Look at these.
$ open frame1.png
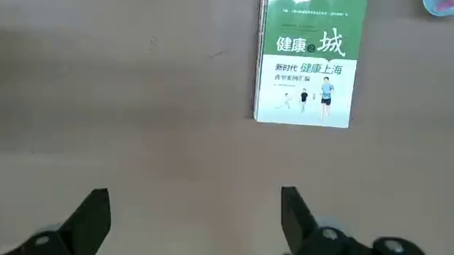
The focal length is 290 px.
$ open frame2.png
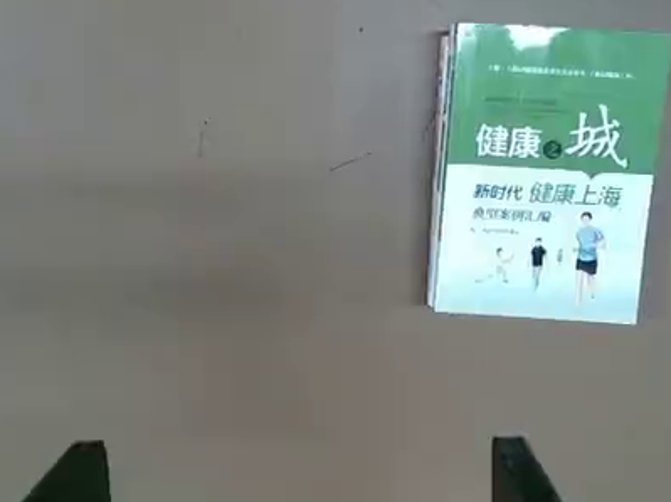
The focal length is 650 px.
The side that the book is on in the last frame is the right.
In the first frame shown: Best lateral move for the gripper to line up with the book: right.
